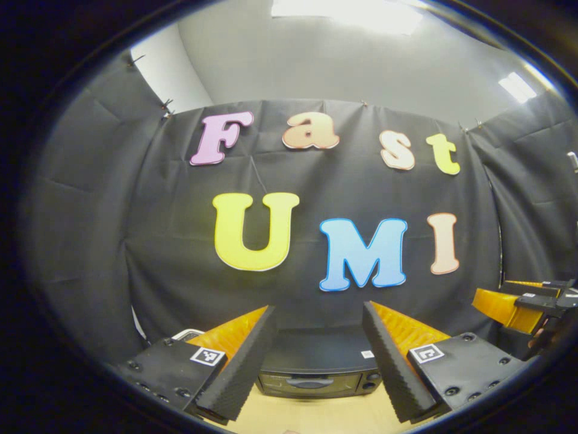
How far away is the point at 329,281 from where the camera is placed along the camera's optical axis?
2.221ft

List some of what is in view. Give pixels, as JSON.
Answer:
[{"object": "black electric oven", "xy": [315, 374]}]

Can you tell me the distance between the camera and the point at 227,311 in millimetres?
684

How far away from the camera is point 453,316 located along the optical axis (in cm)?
56.9

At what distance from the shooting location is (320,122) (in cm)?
82.4

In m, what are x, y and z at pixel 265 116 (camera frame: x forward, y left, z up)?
(0.851, 0.135, 0.578)

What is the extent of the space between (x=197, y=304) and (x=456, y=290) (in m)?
1.217

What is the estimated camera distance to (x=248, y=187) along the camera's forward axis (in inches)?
30.38

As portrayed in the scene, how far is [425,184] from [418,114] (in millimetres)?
546

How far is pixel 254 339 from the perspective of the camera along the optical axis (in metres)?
0.093

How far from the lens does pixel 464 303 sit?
1.872 ft

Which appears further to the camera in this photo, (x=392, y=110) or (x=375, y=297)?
(x=392, y=110)

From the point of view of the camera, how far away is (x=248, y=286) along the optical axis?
0.694 meters

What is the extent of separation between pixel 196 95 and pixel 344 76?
1694 millimetres

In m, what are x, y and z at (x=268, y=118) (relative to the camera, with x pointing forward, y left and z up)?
(0.847, 0.117, 0.557)

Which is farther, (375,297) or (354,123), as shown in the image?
(354,123)

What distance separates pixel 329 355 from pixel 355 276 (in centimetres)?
37.6

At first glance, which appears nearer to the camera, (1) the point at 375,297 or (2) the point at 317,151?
(1) the point at 375,297
